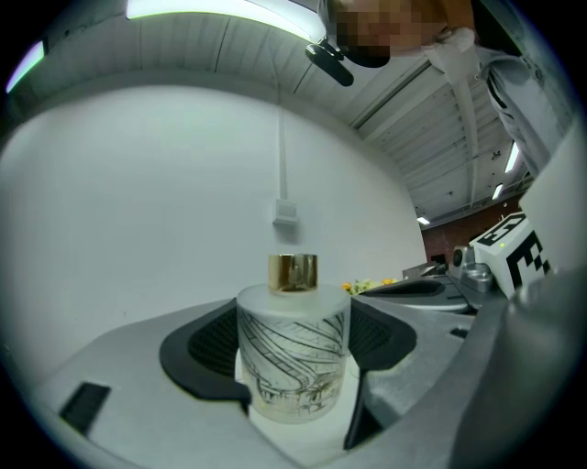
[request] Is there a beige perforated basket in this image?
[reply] no
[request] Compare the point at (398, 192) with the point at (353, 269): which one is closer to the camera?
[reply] point at (353, 269)
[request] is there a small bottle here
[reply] yes
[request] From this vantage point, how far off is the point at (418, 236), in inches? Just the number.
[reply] 50.7
